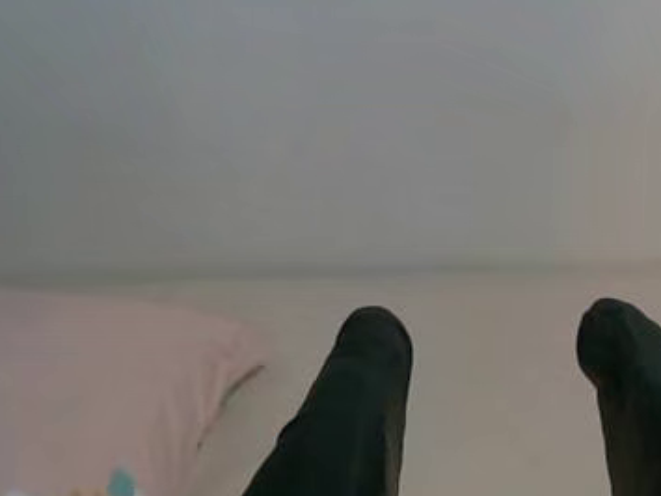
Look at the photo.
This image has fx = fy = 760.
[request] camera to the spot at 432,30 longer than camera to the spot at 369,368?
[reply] Yep.
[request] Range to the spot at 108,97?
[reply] 897 mm.
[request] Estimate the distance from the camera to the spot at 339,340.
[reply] 99 mm.
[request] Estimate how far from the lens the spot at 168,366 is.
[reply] 714 mm.
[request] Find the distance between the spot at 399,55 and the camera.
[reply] 871 mm.
